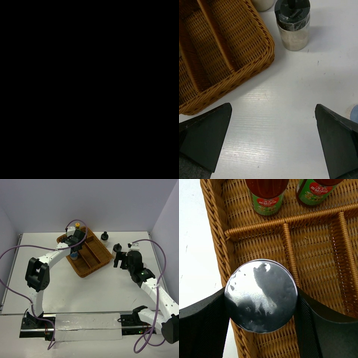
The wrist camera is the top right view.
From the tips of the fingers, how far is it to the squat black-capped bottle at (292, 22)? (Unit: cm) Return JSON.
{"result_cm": 16.3}
